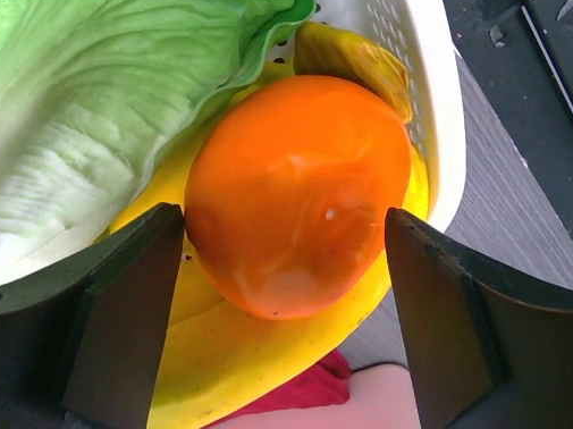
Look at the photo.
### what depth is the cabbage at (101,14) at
Maybe 12.1 centimeters.

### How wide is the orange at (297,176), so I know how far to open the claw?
6.8 centimeters wide.

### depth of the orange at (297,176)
It's about 12.9 centimeters away.

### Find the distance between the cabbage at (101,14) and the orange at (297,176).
Around 7.0 centimeters.

